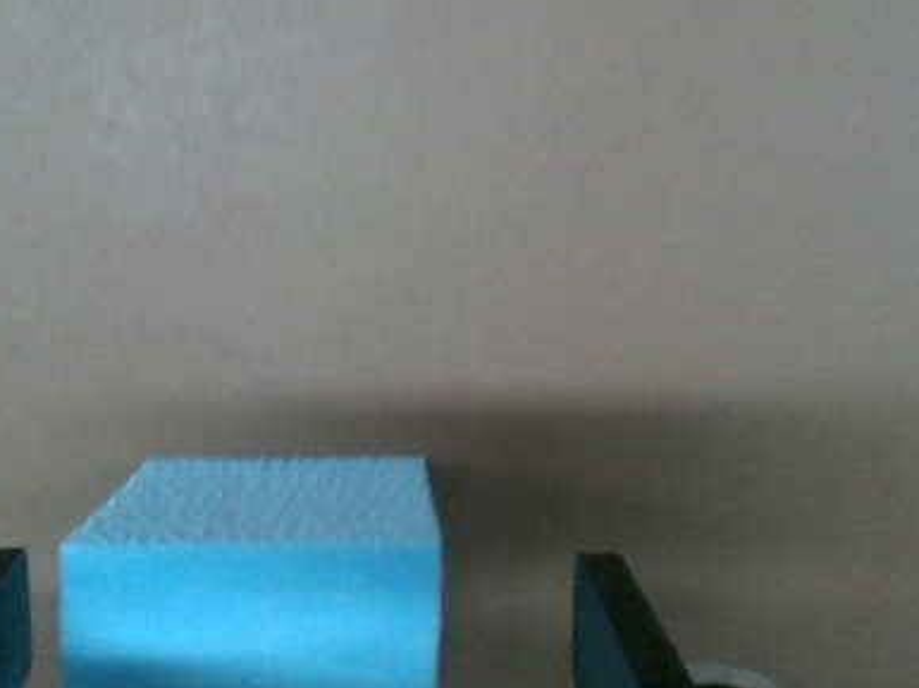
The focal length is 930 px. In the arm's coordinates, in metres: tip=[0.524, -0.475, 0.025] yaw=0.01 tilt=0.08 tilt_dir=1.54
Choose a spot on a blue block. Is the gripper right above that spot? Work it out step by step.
Blue block: pixel (254, 615)
Spot straight below the gripper: (305, 570)
Gap right in the image ≈ -0.004 m
Gap up in the image ≈ 0.008 m (measured parallel to the ground, though from here the point appears below the landing spot)
Image right, in the arm's axes = (cos(yaw), sin(yaw)) = (cos(0.01), sin(0.01)) = (1.000, 0.010)
Image up, in the arm's axes = (-sin(yaw), cos(yaw)) = (-0.010, 1.000)
Move = gap right * image right + gap up * image up = -0.004 * (1.000, 0.010) + 0.008 * (-0.010, 1.000) = (-0.004, 0.008) m
Goal = tip + move = (0.524, -0.475) + (-0.004, 0.008) = (0.520, -0.467) m
Length of the move = sqrt((-0.004)^2 + 0.008^2) = 0.009 m
Lined up (within 0.02 m)? 0.009 < 0.02, so yes
